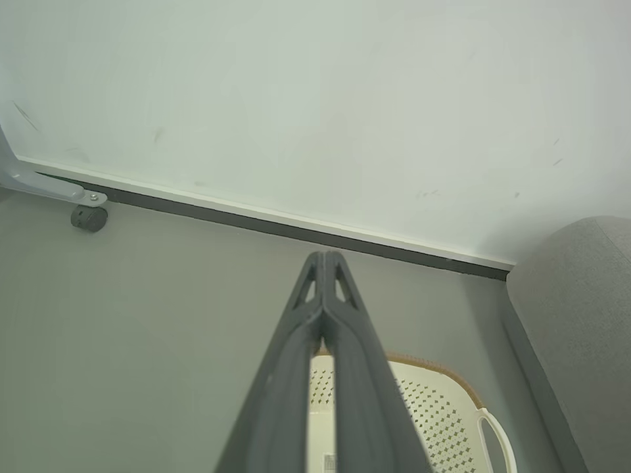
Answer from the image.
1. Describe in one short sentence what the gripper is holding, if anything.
The gripper's fingers are closed together and don't appear to be holding anything.
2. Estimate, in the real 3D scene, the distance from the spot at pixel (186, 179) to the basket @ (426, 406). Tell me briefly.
They're about 640 millimetres apart.
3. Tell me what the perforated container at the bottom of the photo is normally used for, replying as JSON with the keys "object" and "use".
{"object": "basket", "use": "holding and carrying items such as laundry"}
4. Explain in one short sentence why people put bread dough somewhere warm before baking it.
Warmth helps the yeast work faster, so the dough rises.
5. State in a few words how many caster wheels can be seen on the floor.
One caster wheel
